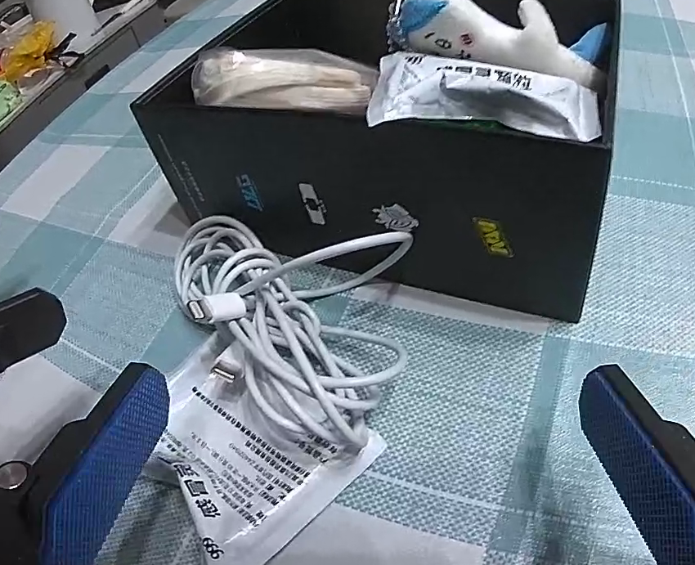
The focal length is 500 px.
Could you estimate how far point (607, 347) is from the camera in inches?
5.97

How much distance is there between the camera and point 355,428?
135 millimetres

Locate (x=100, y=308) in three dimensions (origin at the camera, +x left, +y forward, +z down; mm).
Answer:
(117, 218, 15)

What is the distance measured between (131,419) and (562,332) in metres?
0.135

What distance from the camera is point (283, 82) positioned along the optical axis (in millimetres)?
182

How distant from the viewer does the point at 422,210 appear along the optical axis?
152mm

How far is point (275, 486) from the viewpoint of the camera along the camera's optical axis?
0.144 meters

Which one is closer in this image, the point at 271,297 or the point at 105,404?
the point at 105,404

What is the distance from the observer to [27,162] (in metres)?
0.349

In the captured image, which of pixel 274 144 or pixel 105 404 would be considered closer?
pixel 105 404

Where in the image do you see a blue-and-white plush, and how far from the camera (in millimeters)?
[483,37], 165 millimeters

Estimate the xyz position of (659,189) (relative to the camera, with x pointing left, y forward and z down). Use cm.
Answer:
(-13.7, 18.8, -3.8)

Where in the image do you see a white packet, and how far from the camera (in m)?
(483, 96), 0.136 m

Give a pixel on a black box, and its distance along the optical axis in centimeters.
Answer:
(433,227), 15.5 centimeters

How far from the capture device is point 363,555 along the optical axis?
0.425 feet

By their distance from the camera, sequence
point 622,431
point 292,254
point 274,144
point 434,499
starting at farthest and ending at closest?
point 292,254 > point 274,144 > point 434,499 > point 622,431

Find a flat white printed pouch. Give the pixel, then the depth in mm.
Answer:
(268,474), 147 mm

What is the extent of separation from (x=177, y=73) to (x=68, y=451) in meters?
0.170

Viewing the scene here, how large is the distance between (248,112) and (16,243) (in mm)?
221

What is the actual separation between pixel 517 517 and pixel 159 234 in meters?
0.205

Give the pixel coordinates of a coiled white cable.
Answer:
[285, 319]

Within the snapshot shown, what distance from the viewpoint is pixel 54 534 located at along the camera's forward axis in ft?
0.202
